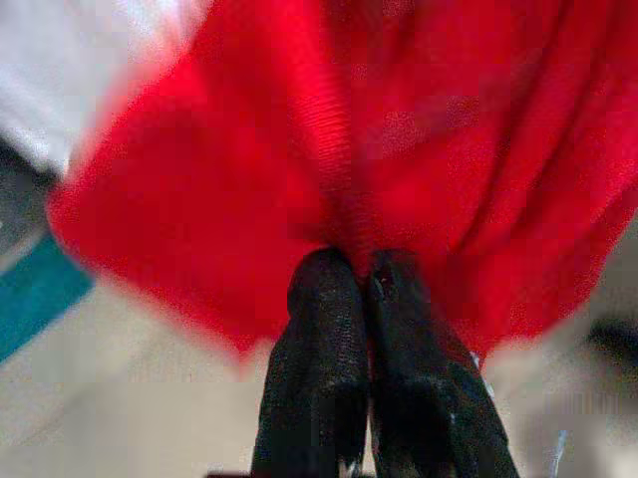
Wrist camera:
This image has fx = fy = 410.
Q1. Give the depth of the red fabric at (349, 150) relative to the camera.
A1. From the look of it, the red fabric at (349, 150) is 0.072 meters from the camera.

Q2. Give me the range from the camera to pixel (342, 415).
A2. The camera's distance to pixel (342, 415) comes out to 0.057 meters.

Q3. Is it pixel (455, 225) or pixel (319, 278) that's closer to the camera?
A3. Between pixel (455, 225) and pixel (319, 278), the one more in the foreground is pixel (319, 278).

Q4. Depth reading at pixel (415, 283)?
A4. The distance between the lens and pixel (415, 283) is 0.073 meters.

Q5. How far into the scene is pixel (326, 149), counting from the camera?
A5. The z-distance from the camera to pixel (326, 149) is 0.072 meters.

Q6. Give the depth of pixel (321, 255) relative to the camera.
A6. The camera's distance to pixel (321, 255) comes out to 0.078 meters.

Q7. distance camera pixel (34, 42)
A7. From where the picture was taken, pixel (34, 42) is about 0.334 meters away.

